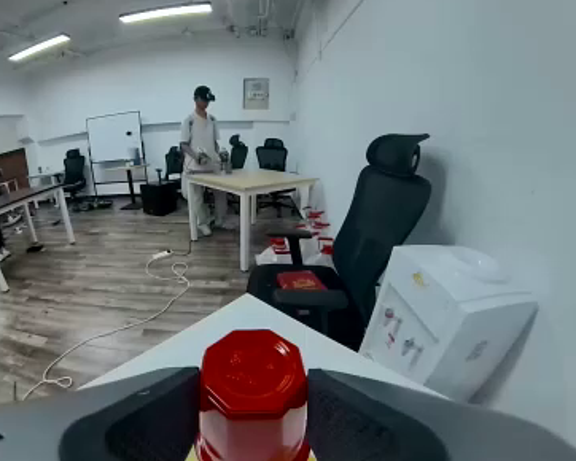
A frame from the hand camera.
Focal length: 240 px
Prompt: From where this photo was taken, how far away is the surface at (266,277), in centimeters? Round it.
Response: about 119 centimeters

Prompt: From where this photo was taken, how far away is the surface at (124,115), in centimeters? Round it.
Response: about 367 centimeters

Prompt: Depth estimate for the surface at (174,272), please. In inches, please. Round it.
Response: about 78 inches

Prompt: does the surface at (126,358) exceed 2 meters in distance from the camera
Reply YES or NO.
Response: NO

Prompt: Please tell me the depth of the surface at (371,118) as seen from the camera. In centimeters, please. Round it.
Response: about 141 centimeters

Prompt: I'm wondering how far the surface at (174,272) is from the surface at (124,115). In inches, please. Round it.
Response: about 144 inches

